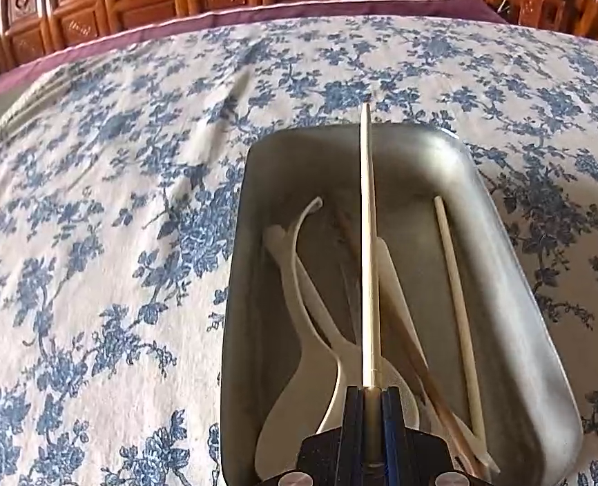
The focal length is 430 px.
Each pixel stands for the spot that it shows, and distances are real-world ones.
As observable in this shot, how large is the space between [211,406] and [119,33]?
124.8 centimetres

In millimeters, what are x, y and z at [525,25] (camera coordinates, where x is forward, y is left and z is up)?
(868, -538, 579)

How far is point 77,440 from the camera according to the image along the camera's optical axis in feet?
0.59

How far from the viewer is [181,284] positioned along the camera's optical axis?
0.24 m

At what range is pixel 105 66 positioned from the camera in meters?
0.53

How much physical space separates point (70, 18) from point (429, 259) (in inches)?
55.80

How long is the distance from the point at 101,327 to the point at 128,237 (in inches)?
2.83

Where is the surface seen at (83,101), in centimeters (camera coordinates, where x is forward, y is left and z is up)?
(46.6, 27.5, 18.2)

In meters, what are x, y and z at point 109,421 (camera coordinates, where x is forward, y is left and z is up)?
(0.186, 0.099, -0.085)

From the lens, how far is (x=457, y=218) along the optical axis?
9.62 inches

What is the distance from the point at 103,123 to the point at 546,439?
0.46 m

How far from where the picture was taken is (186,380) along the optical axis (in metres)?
0.20

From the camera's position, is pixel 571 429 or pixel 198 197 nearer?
pixel 571 429

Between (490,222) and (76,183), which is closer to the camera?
(490,222)

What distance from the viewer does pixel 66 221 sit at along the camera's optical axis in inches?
11.82

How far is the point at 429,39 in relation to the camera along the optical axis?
501mm

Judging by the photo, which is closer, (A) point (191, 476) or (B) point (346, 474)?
(B) point (346, 474)

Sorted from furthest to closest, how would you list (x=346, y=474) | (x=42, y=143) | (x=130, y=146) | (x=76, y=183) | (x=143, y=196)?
(x=42, y=143) → (x=130, y=146) → (x=76, y=183) → (x=143, y=196) → (x=346, y=474)

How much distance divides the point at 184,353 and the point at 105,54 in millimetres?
570

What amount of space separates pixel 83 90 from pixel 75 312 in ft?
1.26

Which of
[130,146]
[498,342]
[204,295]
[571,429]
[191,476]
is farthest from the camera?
[130,146]

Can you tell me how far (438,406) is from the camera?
0.544ft

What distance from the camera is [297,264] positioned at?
22.8 centimetres
